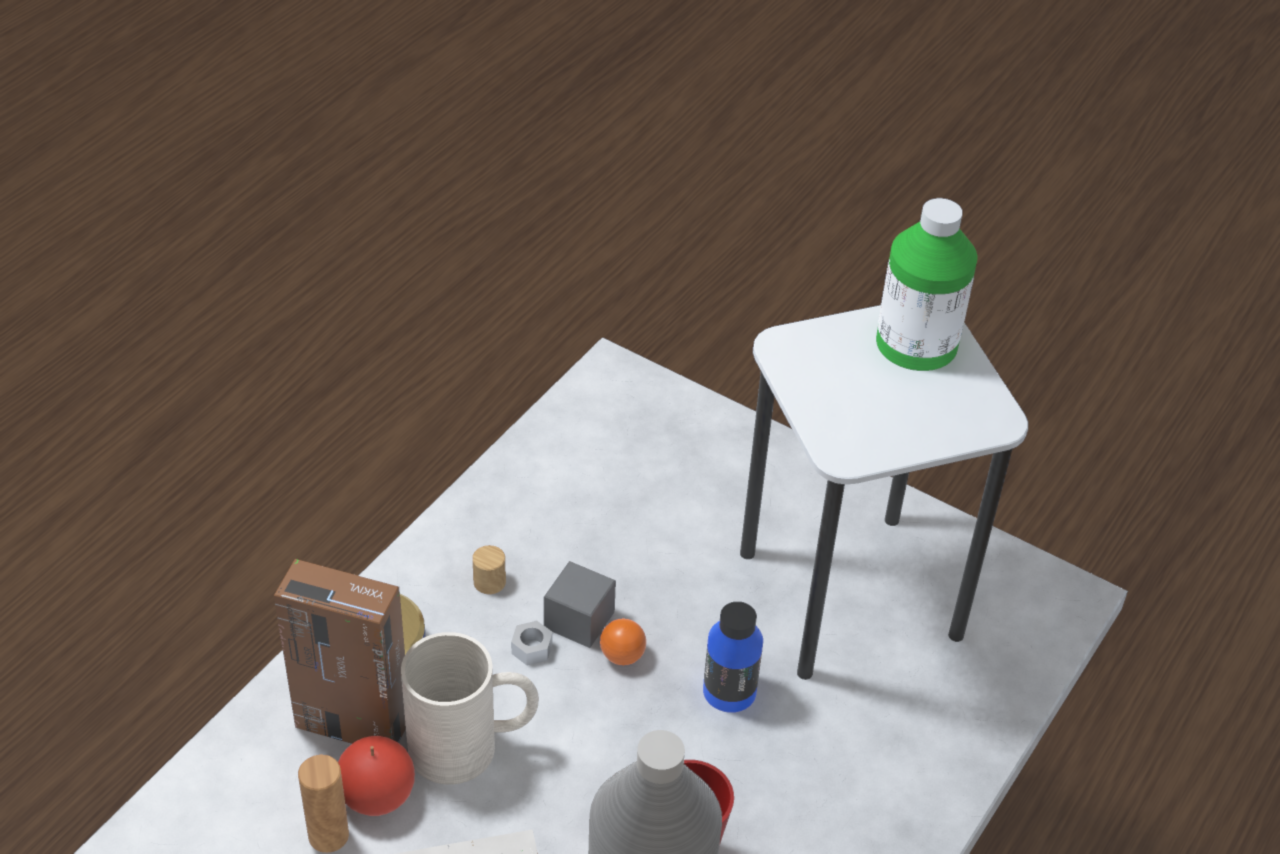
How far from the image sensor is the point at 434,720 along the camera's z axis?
4.790ft

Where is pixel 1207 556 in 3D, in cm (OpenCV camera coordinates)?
(77.9, 17.8, 256.5)

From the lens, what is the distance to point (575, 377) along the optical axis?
1861mm

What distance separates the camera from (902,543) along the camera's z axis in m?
1.723

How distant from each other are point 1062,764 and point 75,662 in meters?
1.246

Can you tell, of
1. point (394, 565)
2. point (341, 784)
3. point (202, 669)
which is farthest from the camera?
point (202, 669)

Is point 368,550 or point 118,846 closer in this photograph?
point 118,846

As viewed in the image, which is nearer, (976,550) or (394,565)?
(976,550)

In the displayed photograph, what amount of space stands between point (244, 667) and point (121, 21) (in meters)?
1.501

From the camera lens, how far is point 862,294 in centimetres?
292.1

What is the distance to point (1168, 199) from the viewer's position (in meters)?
3.118

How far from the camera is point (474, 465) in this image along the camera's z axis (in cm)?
177.2

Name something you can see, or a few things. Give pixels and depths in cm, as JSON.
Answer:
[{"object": "ball", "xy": [623, 641], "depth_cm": 158.6}, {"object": "nut", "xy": [531, 651], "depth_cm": 159.9}]

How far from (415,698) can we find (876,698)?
405mm

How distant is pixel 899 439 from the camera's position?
1.446m

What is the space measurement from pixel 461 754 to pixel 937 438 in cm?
45.3

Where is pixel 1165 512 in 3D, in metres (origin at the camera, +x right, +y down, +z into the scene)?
(0.737, 0.120, 2.620)

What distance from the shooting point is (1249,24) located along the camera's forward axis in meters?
3.499
